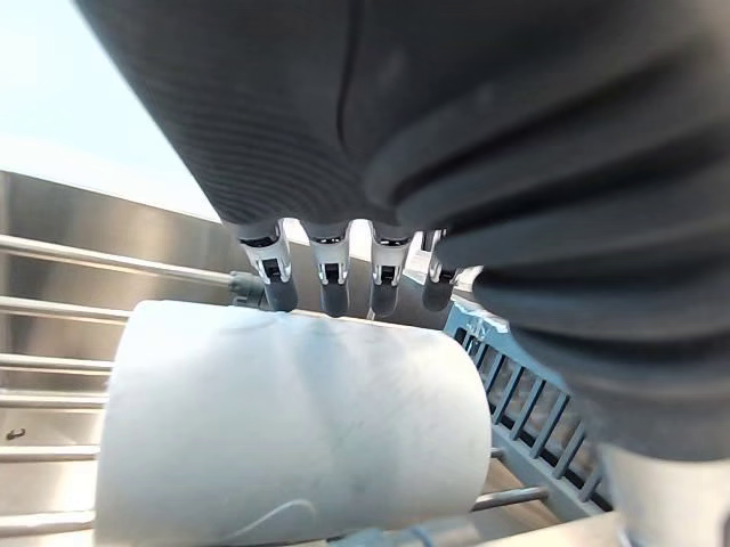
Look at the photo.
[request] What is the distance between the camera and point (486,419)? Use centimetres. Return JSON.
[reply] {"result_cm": 13.6}
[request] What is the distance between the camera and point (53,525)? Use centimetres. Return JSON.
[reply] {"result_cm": 14.8}
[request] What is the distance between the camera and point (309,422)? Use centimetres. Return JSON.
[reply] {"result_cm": 11.1}
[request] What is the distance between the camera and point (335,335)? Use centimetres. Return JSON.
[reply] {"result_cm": 13.4}
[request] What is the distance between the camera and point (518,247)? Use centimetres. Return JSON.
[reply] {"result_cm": 6.8}
